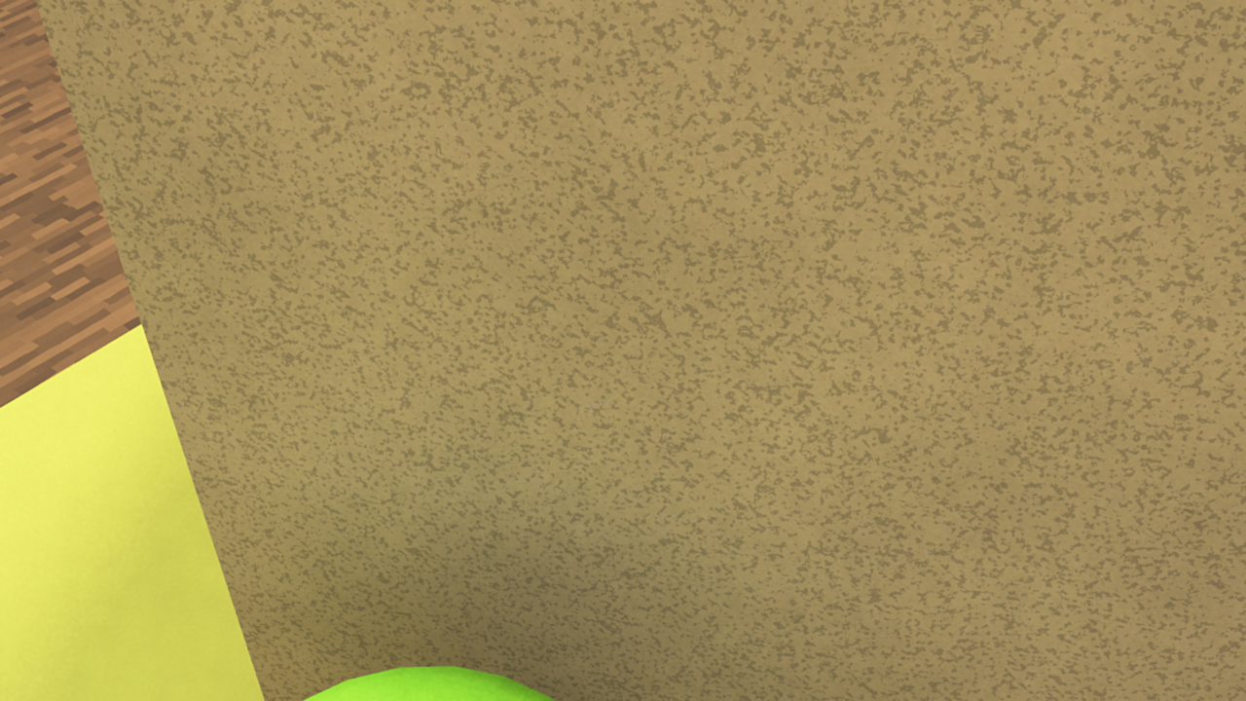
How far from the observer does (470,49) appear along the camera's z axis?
0.181m

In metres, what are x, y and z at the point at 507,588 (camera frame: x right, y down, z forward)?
(-0.019, 0.040, 0.250)

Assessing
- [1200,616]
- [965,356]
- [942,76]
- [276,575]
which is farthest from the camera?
[276,575]

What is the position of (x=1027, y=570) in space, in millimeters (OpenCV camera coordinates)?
(59, 32, 217)

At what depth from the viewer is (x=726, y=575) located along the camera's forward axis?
0.234 m

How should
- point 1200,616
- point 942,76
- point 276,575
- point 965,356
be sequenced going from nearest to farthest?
point 942,76
point 965,356
point 1200,616
point 276,575

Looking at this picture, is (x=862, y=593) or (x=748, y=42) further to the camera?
(x=862, y=593)

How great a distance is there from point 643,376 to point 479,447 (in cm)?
3.3

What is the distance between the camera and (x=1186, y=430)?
0.634 ft

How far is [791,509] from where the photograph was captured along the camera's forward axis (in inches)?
8.69

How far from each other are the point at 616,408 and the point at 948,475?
48mm

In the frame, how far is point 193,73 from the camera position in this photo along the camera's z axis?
0.194m

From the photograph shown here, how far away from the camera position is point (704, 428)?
214 mm

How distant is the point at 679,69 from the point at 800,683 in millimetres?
117

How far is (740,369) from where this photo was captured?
20.5 centimetres

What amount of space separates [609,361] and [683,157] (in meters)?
0.037

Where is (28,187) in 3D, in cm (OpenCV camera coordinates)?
(-63.1, -17.3, 157.9)

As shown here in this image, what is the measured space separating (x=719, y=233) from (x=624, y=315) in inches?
0.81

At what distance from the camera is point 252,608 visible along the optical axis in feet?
0.893

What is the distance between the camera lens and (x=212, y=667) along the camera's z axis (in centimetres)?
30.9

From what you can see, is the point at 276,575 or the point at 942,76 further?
the point at 276,575

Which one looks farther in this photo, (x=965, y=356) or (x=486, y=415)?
(x=486, y=415)

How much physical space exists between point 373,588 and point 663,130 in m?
0.114
